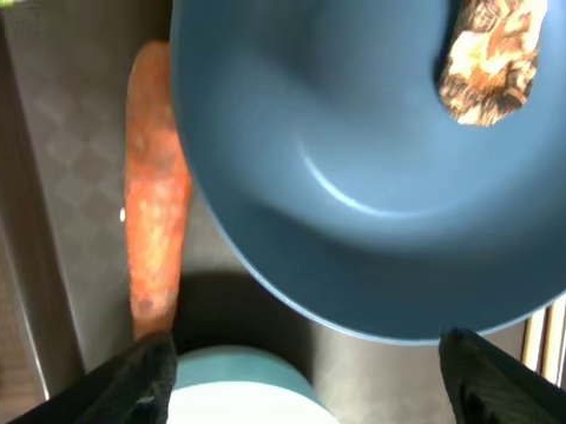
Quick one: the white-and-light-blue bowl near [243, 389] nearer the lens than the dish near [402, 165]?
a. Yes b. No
a
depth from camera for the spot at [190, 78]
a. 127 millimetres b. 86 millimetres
a
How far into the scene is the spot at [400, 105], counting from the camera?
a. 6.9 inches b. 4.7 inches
a
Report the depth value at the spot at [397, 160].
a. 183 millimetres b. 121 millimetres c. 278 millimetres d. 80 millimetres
a
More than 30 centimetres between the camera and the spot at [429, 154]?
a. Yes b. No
b
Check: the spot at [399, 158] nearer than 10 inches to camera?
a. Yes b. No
a
